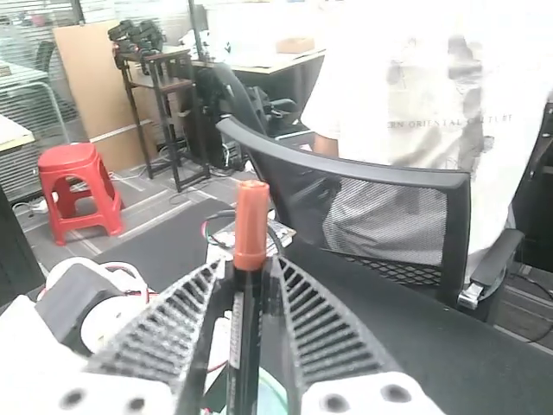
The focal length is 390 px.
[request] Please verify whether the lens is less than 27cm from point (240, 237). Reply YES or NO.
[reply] YES
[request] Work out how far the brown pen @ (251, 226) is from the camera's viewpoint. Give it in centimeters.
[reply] 12.2cm or so.
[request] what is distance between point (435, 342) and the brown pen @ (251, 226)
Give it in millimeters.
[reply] Roughly 471mm in a straight line.
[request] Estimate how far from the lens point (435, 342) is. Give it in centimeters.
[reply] Roughly 50.4cm.
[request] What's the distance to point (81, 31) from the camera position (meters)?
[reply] Its depth is about 2.255m.
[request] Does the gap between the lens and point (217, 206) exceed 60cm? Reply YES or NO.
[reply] YES
